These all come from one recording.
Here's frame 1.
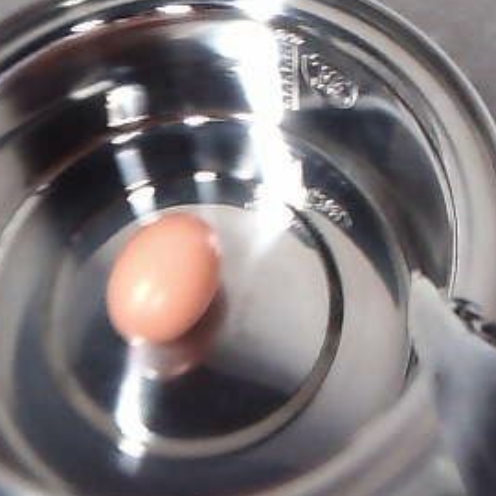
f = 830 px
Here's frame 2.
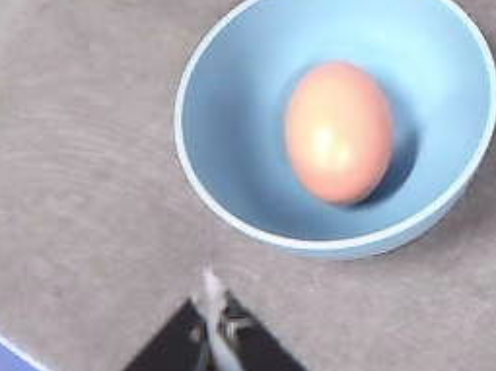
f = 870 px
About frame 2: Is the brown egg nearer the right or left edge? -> right
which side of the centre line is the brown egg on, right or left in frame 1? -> left
